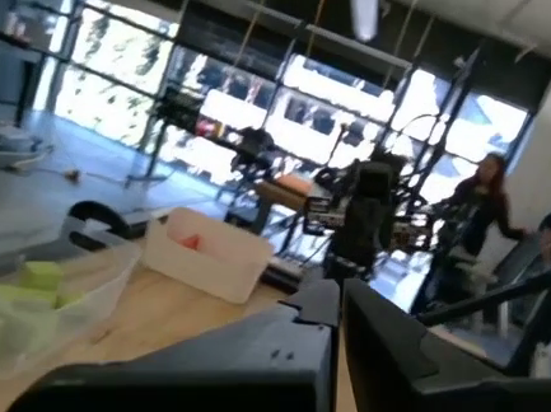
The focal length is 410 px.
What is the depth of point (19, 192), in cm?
302.3
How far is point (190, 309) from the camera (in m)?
0.571
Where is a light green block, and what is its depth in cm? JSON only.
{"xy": [40, 296], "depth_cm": 41.7}
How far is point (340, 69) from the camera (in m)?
4.367
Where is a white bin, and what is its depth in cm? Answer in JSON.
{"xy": [220, 267], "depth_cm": 62.5}
